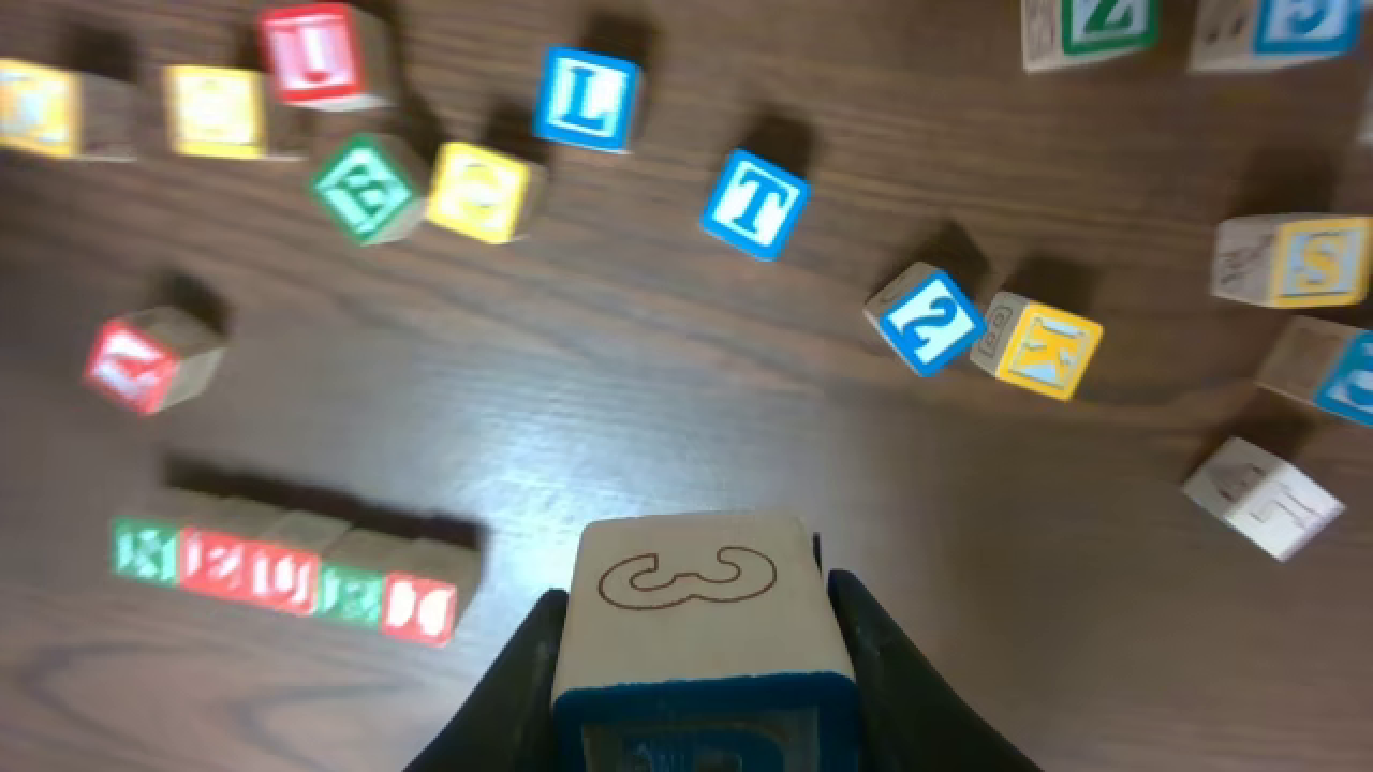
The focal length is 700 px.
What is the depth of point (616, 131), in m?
0.24
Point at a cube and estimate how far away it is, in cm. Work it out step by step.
Location: (159, 352)
Endpoints: (129, 408), (178, 310)
Size in the image = √((178 − 129)² + (408 − 310)²) = 110 px
Actual size ≈ 4.4 cm
Distance = focal length × actual size / size in the image = 700 × 4.4 / 110 = 28.0 cm
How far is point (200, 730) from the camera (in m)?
0.36
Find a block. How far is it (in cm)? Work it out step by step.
Location: (1247, 485)
Endpoints: (1240, 531), (1286, 464)
Size in the image = √((1286 − 1240)² + (531 − 464)²) = 81 px
Actual size ≈ 3.0 cm
Distance = focal length × actual size / size in the image = 700 × 3.0 / 81 = 25.9 cm
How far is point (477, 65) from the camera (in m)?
0.26
